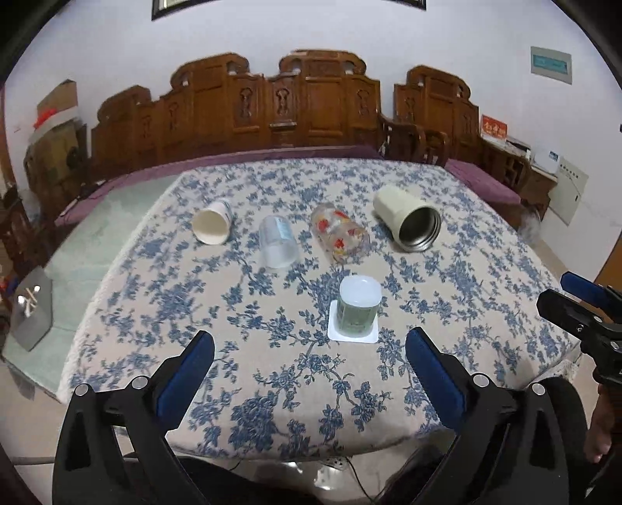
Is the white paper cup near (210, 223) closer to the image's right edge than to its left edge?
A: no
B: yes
A
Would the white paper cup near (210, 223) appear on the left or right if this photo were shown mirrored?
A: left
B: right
B
